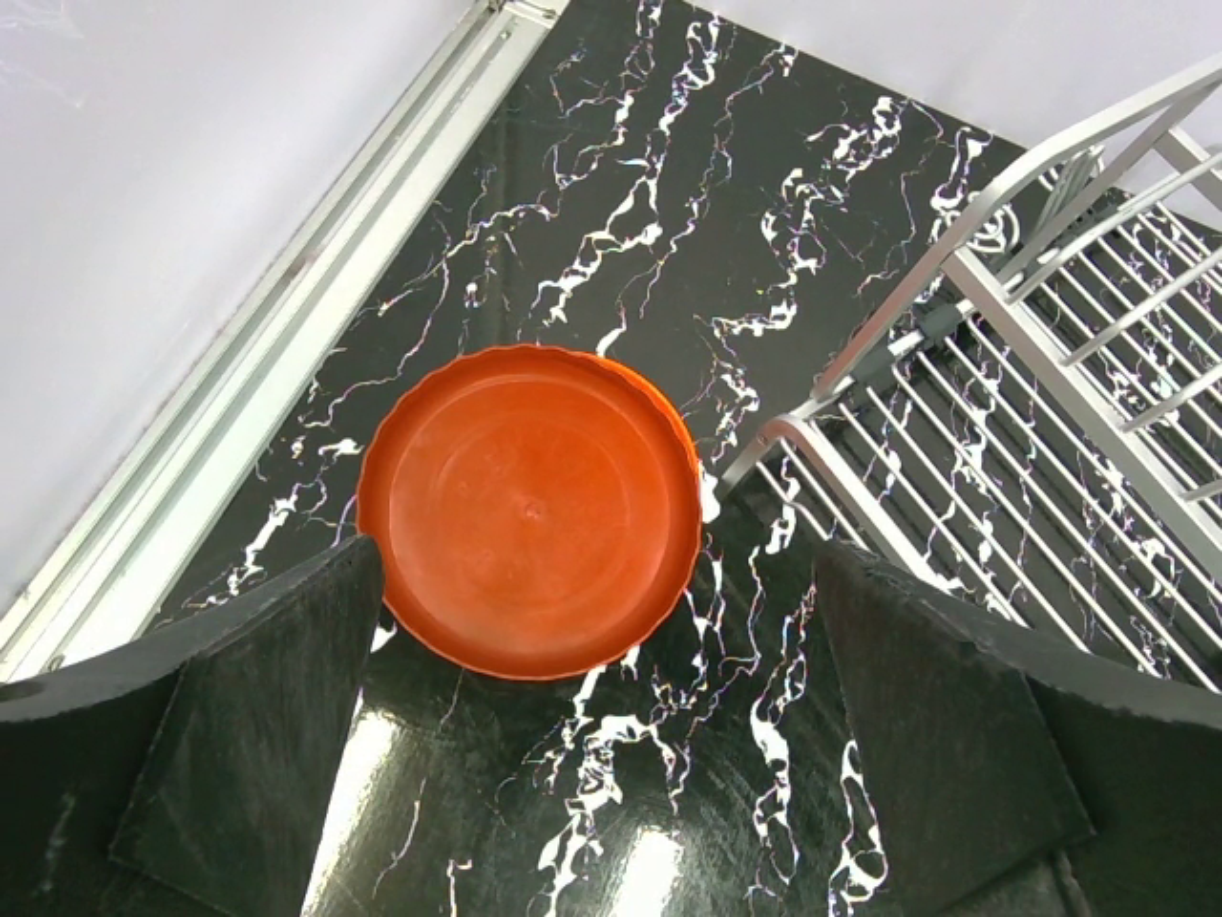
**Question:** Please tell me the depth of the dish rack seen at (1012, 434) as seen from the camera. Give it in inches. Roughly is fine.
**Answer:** 20 inches

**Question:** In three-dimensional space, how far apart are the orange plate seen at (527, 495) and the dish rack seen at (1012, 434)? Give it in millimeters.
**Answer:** 331 millimeters

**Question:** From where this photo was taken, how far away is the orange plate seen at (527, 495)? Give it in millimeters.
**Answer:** 403 millimeters

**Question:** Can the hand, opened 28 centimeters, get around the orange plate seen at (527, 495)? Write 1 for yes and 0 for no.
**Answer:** 1

